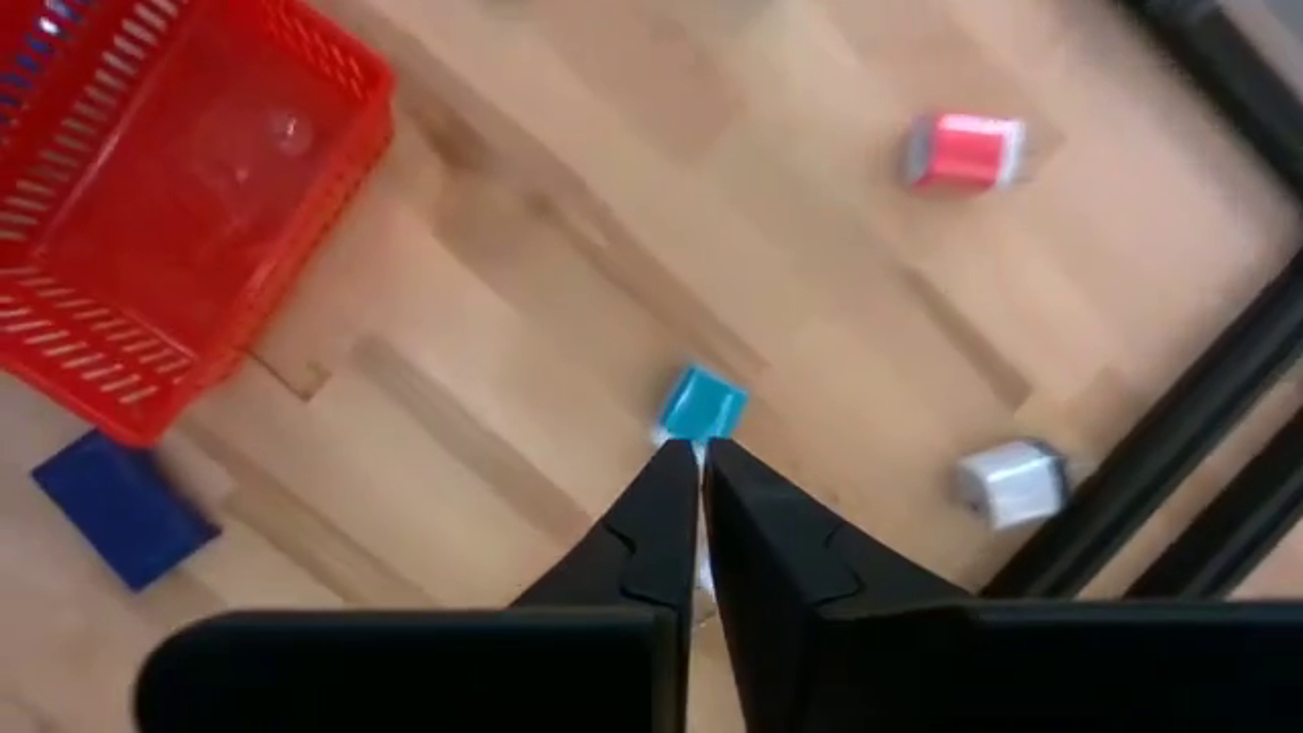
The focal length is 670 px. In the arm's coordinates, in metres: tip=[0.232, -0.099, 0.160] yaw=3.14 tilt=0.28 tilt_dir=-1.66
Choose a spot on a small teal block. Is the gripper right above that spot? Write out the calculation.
Small teal block: at (701, 404)
Spot straight below the gripper: (662, 366)
Error right in the image ≈ 0.016 m
Error up in the image ≈ -0.015 m
Image right, in the arm's axes = (cos(yaw), sin(yaw)) = (cos(3.14), sin(3.14)) = (-1.000, 0.002)
Image up, in the arm's axes = (-sin(yaw), cos(yaw)) = (-0.002, -1.000)
Move = error right × image right + error up × image up = 0.016 × (-1.000, 0.002) + (-0.015) × (-0.002, -1.000) = (-0.016, 0.015) m
Goal = tip + move = (0.232, -0.099) + (-0.016, 0.015) = (0.216, -0.084) m
Length of the move = √((-0.016)² + 0.015²) = 0.022 m
Lined up (within 0.02 m)? 0.022 ≥ 0.02, so no
